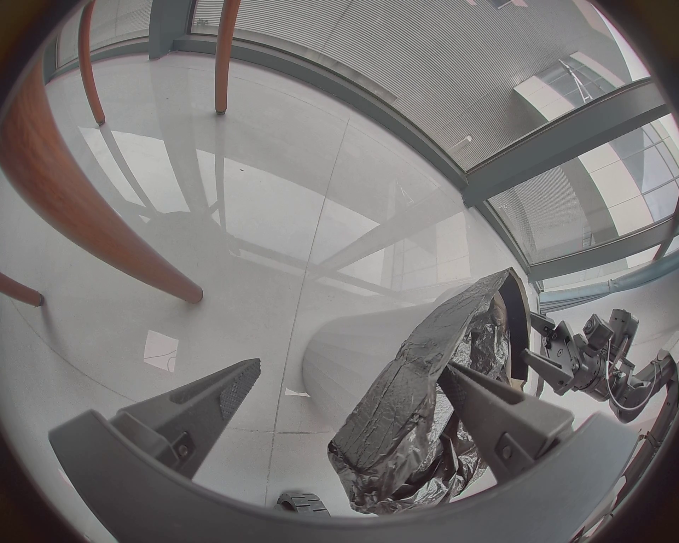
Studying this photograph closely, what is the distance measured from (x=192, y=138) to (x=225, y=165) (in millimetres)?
102

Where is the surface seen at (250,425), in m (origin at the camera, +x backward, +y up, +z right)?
(-0.223, -0.250, -0.147)

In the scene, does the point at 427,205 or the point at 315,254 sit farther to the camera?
the point at 427,205

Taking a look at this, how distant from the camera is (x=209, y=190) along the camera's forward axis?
252 mm

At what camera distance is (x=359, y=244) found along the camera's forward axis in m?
0.397

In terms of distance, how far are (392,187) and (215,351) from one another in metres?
0.583

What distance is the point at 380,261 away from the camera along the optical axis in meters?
0.421

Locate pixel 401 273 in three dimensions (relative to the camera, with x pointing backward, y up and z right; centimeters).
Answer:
(-45.3, -0.5, 15.7)

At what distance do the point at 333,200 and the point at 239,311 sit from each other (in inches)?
11.30

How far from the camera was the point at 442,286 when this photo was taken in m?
0.532

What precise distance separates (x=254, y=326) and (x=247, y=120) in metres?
0.429

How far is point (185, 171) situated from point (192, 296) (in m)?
0.222

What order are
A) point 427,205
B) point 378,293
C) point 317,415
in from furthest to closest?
point 427,205
point 378,293
point 317,415

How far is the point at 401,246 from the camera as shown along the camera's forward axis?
47.5 cm

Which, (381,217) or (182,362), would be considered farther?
(381,217)

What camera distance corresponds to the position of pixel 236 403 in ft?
0.225

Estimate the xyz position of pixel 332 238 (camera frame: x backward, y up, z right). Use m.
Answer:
(-0.361, 0.067, -0.015)

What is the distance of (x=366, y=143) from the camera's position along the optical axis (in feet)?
1.663

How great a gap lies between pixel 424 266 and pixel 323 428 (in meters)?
0.476

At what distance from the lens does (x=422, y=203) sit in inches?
22.67

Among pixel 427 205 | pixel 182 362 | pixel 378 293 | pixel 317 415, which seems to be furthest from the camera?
pixel 427 205

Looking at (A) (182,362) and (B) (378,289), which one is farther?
(B) (378,289)

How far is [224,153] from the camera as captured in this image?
10.60 inches
